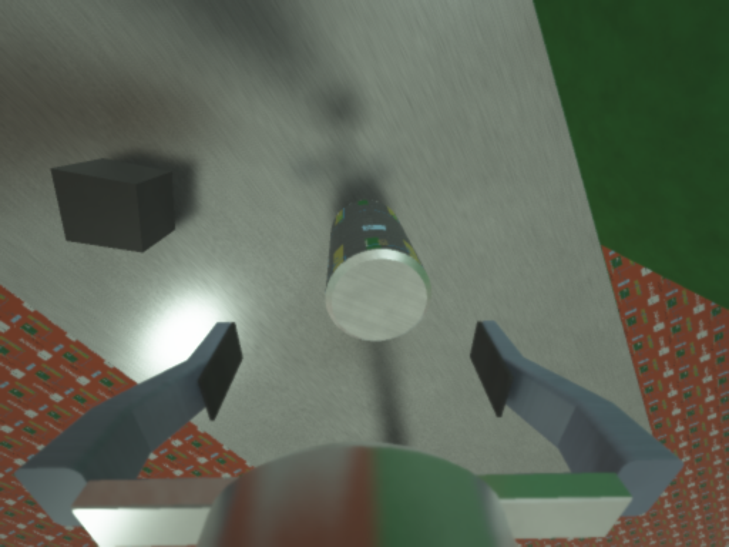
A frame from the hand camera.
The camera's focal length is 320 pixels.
Prompt: How far does the camera sit from the can seen at 373,274?
Response: 182 millimetres.

Prompt: Give me the depth of pixel 691,269.
Response: 682 millimetres.

Prompt: How far is the block seen at 114,204 from pixel 2,392?
Response: 1746 millimetres.

Prompt: what is distance of the block seen at 114,204 to the camera
Response: 222 millimetres.

Prompt: Pixel 171,70 vs pixel 333,281: is the first one farther from the camera?
Response: Yes.

Prompt: How big is the depth gap between pixel 2,392 and pixel 725,194?
Response: 751 millimetres.

Prompt: Pixel 420,118 is less than 200 millimetres from camera, true?
Response: No.

Prompt: camera to pixel 483,212 distance pls
Response: 298 millimetres.

